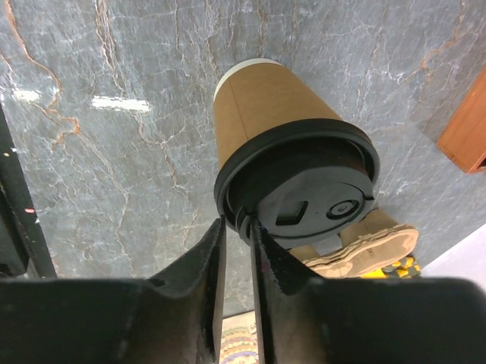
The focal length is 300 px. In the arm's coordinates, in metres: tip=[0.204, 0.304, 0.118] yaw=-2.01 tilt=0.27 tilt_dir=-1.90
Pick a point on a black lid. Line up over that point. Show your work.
Black lid: pixel (302, 177)
Where the gripper would land: (237, 221)
Gap right in the picture ≈ 0.028 m
Gap up in the picture ≈ 0.030 m
Picture right, in the arm's axes = (cos(yaw), sin(yaw)) = (cos(-2.01), sin(-2.01)) = (-0.425, -0.905)
Picture up, in the arm's axes = (-sin(yaw), cos(yaw)) = (0.905, -0.425)
Move = gap right × picture right + gap up × picture up = 0.028 × (-0.425, -0.905) + 0.030 × (0.905, -0.425) = (0.015, -0.038) m
Target = tip + move = (0.204, 0.304) + (0.015, -0.038) = (0.219, 0.266) m
Length of the move = √(0.015² + (-0.038)²) = 0.041 m
Lined up before moving (within 0.02 m)? 0.041 ≥ 0.02, so no
